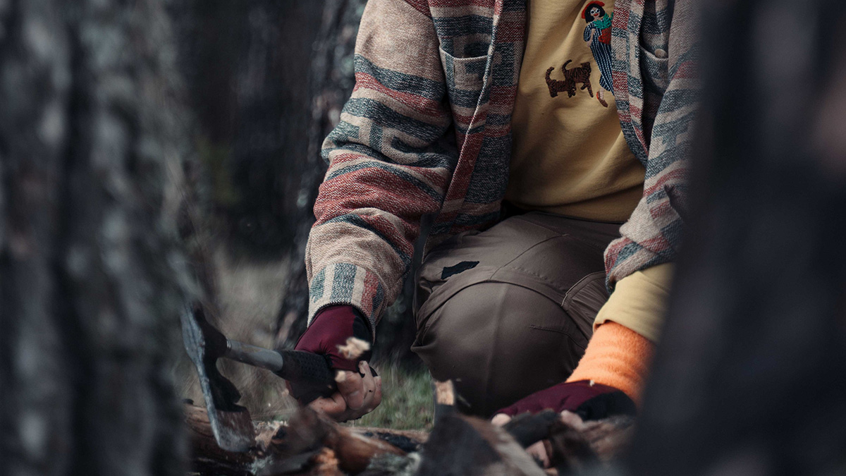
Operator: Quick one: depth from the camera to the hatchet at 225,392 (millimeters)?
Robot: 1146 millimeters
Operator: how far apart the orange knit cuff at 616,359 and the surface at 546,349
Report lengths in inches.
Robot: 18.1 inches
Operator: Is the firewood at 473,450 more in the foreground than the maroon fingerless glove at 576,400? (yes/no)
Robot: Yes
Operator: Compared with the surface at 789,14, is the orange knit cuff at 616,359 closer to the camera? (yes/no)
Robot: No
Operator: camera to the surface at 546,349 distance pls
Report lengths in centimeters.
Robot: 166.3 centimeters
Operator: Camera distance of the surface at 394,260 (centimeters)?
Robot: 158.9 centimeters
